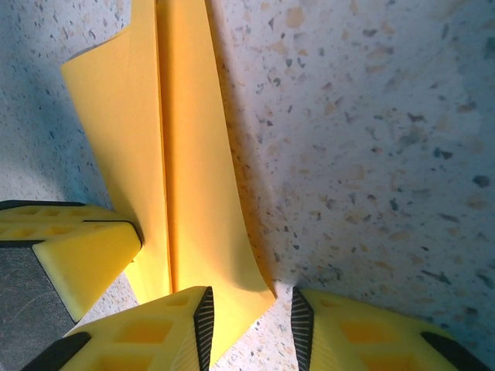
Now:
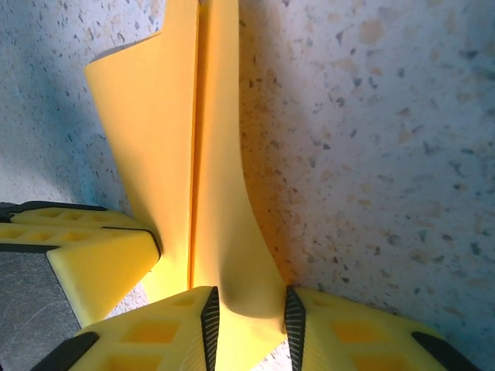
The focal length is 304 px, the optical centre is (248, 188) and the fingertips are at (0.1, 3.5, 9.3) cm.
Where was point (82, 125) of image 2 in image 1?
[62, 122]
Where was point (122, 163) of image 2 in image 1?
[100, 156]
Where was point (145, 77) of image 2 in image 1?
[115, 71]
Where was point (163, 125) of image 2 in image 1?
[133, 115]
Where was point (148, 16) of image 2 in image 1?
[114, 14]
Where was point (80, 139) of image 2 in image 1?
[61, 135]
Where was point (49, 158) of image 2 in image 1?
[34, 156]
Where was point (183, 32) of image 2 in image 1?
[144, 26]
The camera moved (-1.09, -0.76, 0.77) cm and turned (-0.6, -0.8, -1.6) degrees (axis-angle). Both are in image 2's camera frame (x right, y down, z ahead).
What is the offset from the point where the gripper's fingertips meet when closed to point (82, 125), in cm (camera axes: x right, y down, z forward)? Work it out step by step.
Same point in image 1: (62, 122)
Lens distortion: small
Without the rotation = (62, 122) rotated by (0.6, 0.8, 1.6) degrees = (69, 114)
Parallax in x = 69 - 82 = -13 px
Pixels from centre = 69 - 248 = -179 px
Depth = (focal length * move right - pixels from centre * move ahead) / parallax = (304 * (-1.09) - (-179) * 0.77) / (-13) = (-331.36 - (-137.83)) / (-13) = -193.53 / (-13) = 14.9 cm
Right of the camera = (x - centre x) * depth / focal length = (82 - 248) * 14.9 / 304 = -8.1 cm
Down from the camera = (y - centre y) * depth / focal length = (125 - 188) * 14.9 / 304 = -3.1 cm
Offset = (right, down, depth) - fingertips = (-8.1, -3.1, 14.9) - (0.1, 3.5, 9.3) = (-8.2, -6.6, 5.6) cm
Would the fingertips close on that exact spot? no
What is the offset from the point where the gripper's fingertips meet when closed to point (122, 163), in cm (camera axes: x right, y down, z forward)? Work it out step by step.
Same point in image 1: (100, 156)
Lens distortion: small
Without the rotation = (100, 156) rotated by (0.6, 0.8, 1.6) degrees = (106, 149)
Parallax in x = 106 - 122 = -16 px
Pixels from centre = 106 - 248 = -142 px
Depth = (focal length * move right - pixels from centre * move ahead) / parallax = (304 * (-1.09) - (-142) * 0.77) / (-16) = (-331.36 - (-109.34)) / (-16) = -222.02 / (-16) = 13.9 cm
Right of the camera = (x - centre x) * depth / focal length = (122 - 248) * 13.9 / 304 = -5.8 cm
Down from the camera = (y - centre y) * depth / focal length = (163 - 188) * 13.9 / 304 = -1.1 cm
Offset = (right, down, depth) - fingertips = (-5.8, -1.1, 13.9) - (0.1, 3.5, 9.3) = (-5.9, -4.6, 4.6) cm
Would the fingertips close on that exact spot? no
